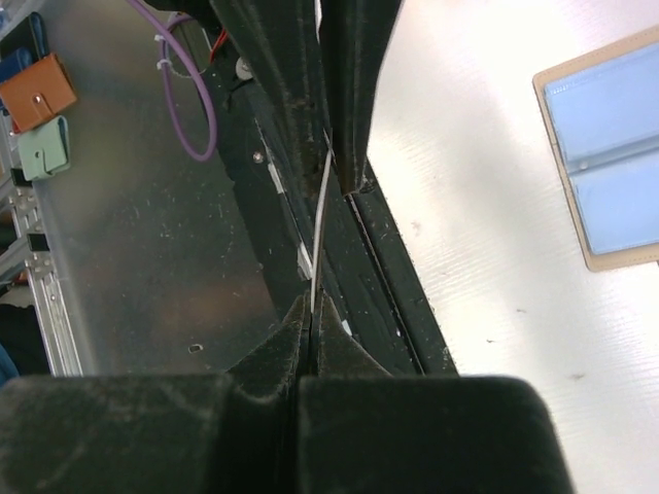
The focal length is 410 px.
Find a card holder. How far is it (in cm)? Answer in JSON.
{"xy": [35, 95], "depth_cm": 59.7}
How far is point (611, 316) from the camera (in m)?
0.296
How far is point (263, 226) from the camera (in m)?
0.443
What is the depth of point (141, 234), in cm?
53.8
